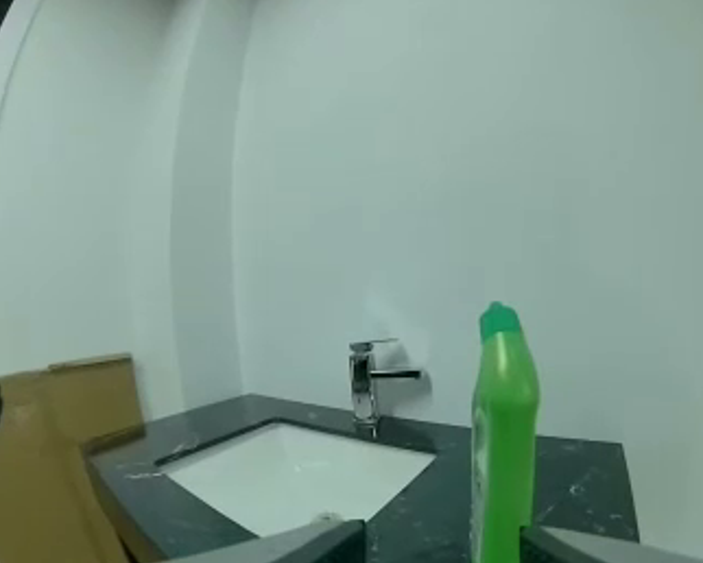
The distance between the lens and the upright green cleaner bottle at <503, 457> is 17.2 centimetres.
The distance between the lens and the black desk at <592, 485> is 28.0 centimetres.
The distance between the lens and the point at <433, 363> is 62.0 centimetres.
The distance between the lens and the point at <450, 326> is 60.2 centimetres.
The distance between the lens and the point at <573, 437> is 42.9 centimetres.
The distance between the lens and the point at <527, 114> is 53.8 centimetres.
